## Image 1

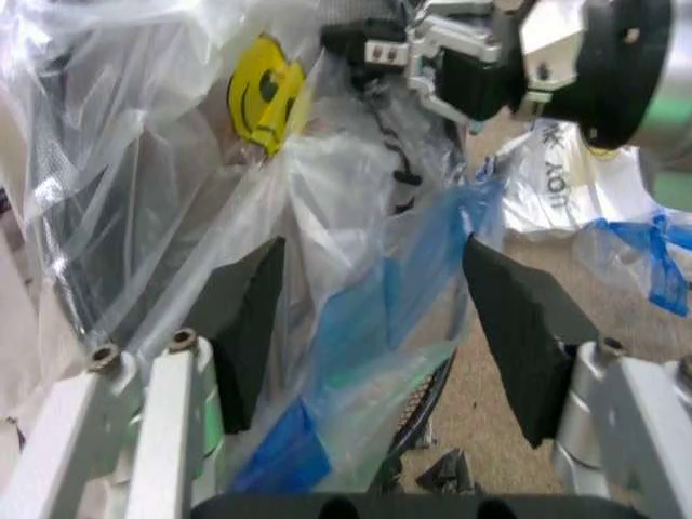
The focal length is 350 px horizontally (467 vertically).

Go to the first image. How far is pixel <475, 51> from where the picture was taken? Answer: roughly 19.0 centimetres
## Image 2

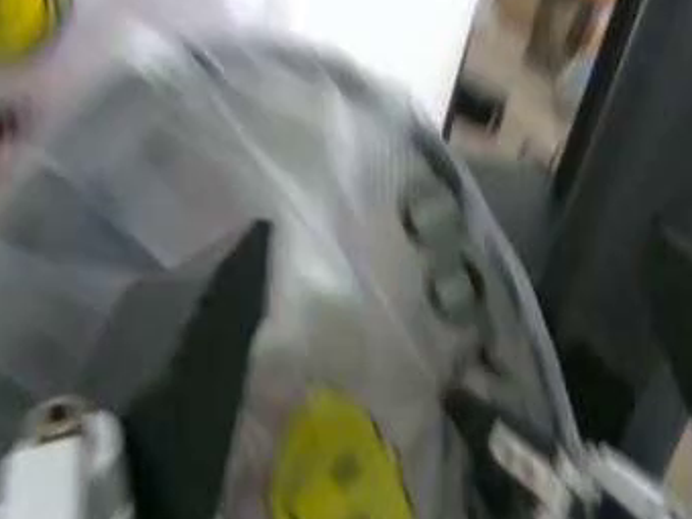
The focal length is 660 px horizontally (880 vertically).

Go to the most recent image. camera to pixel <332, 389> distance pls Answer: roughly 28.8 centimetres
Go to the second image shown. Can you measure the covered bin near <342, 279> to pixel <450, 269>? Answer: roughly 4.9 centimetres
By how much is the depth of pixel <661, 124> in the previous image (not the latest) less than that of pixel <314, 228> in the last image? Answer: 8.5 centimetres
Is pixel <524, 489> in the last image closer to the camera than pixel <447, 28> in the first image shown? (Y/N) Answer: N
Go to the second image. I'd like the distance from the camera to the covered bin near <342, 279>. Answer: roughly 28.3 centimetres
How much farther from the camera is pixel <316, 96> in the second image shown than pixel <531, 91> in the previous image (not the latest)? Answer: 6.4 centimetres
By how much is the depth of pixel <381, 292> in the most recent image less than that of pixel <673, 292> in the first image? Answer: 19.2 centimetres
